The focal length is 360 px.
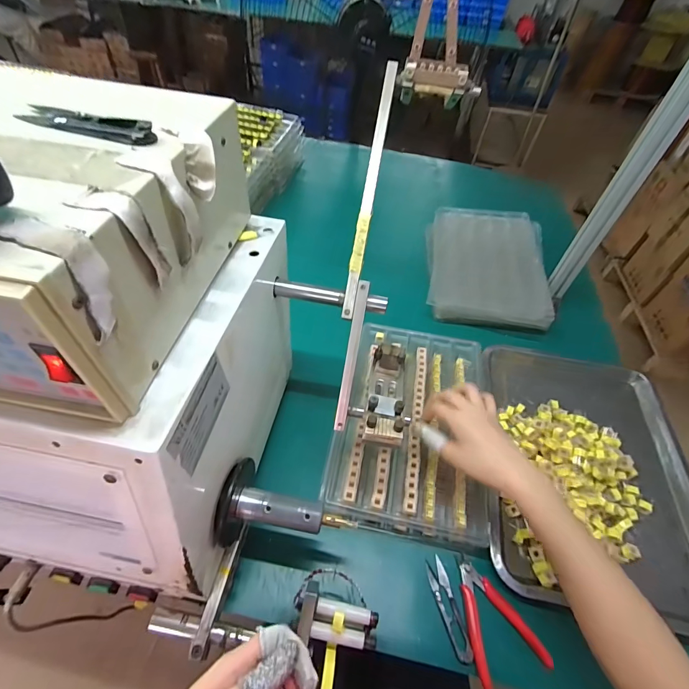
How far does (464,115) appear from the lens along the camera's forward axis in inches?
93.49

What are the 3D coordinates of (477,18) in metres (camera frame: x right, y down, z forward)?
(0.766, -1.877, 2.092)

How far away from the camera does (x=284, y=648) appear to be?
10.79 inches

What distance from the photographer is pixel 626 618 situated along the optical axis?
30.6cm

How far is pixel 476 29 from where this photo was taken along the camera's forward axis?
6.971ft

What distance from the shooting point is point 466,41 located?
2.176 m

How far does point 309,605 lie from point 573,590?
24.7 centimetres

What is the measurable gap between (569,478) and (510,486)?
18.6 cm

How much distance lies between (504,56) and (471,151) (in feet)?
1.642

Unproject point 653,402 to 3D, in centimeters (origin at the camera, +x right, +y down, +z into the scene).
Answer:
(50.0, 9.4, 58.7)

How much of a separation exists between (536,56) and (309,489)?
256.0 cm

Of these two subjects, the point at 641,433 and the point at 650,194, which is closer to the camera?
the point at 641,433

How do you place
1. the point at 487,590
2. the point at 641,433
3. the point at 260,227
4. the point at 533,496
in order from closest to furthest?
the point at 533,496 < the point at 260,227 < the point at 487,590 < the point at 641,433

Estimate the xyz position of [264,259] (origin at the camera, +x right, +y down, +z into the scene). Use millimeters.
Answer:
(-80, -85, 361)

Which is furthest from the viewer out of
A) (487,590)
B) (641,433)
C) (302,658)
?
(641,433)

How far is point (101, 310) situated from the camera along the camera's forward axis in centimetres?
18.8

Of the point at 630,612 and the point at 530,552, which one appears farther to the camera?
the point at 530,552

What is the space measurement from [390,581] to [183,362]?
14.41 inches

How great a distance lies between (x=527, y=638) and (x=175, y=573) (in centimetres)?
38.3

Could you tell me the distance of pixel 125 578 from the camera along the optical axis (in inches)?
12.99

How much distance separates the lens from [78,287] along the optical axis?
172 mm

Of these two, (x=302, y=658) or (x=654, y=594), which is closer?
(x=302, y=658)

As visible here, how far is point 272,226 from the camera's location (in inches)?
15.67
